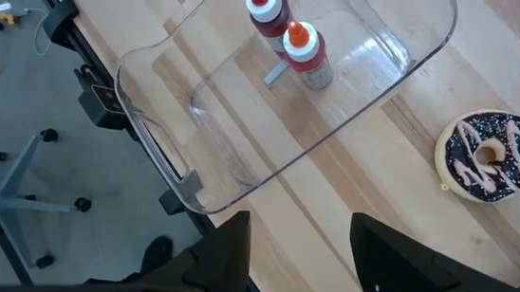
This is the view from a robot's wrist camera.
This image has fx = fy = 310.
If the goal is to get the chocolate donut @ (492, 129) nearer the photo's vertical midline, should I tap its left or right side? right
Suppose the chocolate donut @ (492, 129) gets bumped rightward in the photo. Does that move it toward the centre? no
